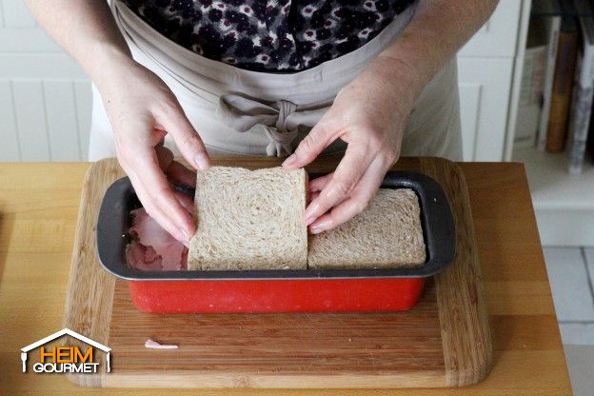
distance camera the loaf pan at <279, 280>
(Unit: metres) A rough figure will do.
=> 1.18 metres
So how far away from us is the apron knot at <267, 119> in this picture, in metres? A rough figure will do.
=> 1.36 metres
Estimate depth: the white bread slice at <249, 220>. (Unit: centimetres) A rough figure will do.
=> 123 centimetres
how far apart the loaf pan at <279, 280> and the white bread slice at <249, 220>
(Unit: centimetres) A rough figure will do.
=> 7 centimetres
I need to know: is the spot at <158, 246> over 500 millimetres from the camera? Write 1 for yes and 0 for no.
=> 1
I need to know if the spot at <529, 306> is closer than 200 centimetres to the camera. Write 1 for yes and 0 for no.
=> 1
